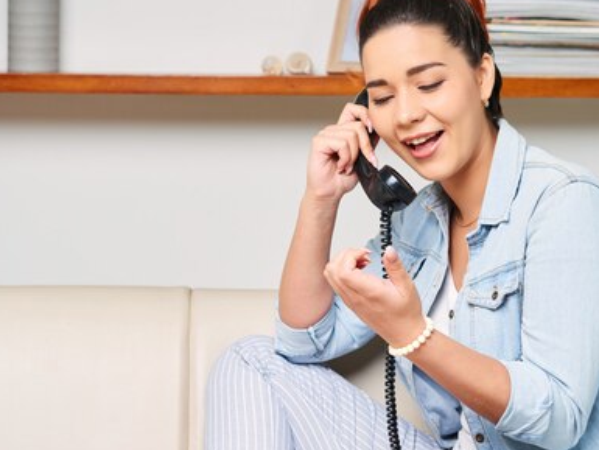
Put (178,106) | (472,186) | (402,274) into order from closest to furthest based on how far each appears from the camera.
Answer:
1. (402,274)
2. (472,186)
3. (178,106)

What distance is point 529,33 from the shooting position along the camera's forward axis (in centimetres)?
232

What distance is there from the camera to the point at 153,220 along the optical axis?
2.60 m

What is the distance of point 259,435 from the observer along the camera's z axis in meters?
1.85

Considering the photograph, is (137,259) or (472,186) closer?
(472,186)

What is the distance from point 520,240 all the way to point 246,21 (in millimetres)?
1008

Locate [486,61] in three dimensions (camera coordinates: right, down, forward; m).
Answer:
(0.27, -0.23, 1.83)

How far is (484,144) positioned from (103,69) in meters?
0.98

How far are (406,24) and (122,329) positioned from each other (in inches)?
29.6

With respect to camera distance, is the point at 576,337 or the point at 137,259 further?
the point at 137,259

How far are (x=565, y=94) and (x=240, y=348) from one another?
0.77 meters

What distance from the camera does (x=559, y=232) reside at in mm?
1667

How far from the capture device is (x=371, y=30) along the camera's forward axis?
182cm

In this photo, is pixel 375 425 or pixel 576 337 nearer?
pixel 576 337

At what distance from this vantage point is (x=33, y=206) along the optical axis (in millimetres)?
2595

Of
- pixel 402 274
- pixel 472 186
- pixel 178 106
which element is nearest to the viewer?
pixel 402 274

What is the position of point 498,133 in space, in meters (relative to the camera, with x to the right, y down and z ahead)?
(0.29, -0.13, 1.85)

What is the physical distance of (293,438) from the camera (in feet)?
6.25

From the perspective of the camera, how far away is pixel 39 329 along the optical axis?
2.17 m

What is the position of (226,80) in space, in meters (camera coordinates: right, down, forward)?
(-0.13, -0.26, 2.32)

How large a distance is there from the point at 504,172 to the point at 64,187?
1.10m

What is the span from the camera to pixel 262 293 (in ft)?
7.35

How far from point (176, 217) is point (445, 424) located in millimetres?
862
